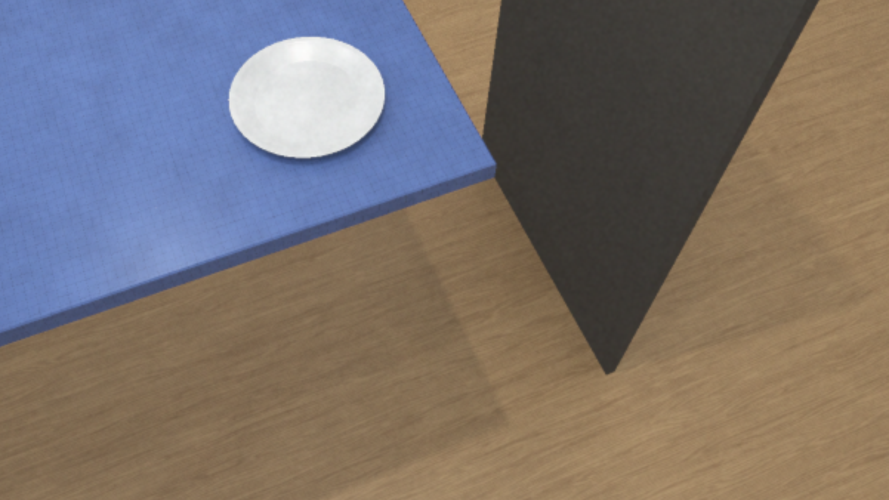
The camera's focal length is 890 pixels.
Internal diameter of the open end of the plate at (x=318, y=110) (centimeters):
17.0 cm
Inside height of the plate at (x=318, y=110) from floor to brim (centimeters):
1.1 cm
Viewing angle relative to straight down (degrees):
30°
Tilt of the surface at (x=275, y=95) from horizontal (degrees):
0°
